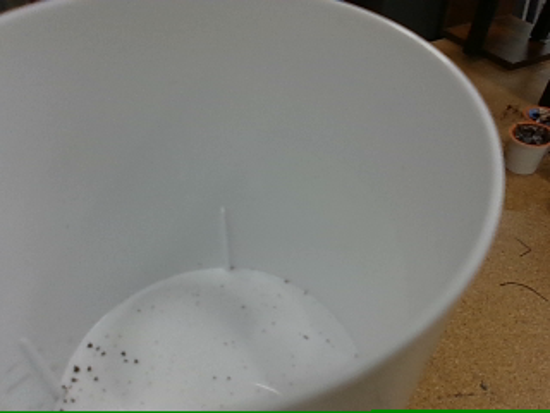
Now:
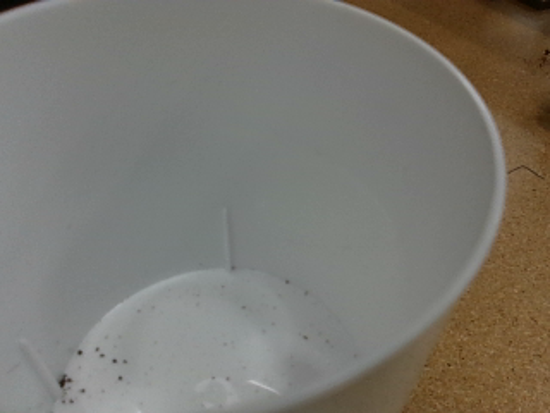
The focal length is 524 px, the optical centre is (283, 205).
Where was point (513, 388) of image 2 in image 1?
[446, 342]
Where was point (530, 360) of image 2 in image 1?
[460, 326]
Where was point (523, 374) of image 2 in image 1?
[454, 334]
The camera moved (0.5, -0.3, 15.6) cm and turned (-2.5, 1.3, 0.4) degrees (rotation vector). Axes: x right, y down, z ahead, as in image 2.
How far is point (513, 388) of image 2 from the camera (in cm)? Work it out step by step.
Same point in image 1: (446, 342)
Lens distortion: small
With the camera's turn undone = (446, 342) rotated by (2.5, -1.3, -0.4) degrees = (432, 316)
Parallax in x = 432 - 513 = -81 px
Pixels from centre = 432 - 283 = 149 px
Depth = (focal length * move right - pixels from centre * move ahead) / parallax = (524 * 0.5 - 149 * 15.6) / (-81) = (262 - 2324.4) / (-81) = -2062.4 / (-81) = 25.5 cm
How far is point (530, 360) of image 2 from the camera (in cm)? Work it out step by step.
Same point in image 1: (460, 326)
Lens distortion: small
With the camera's turn undone = (460, 326) rotated by (2.5, -1.3, -0.4) degrees = (446, 300)
Parallax in x = 446 - 530 = -84 px
Pixels from centre = 446 - 283 = 163 px
Depth = (focal length * move right - pixels from centre * move ahead) / parallax = (524 * 0.5 - 163 * 15.6) / (-84) = (262 - 2542.8) / (-84) = -2280.8 / (-84) = 27.2 cm
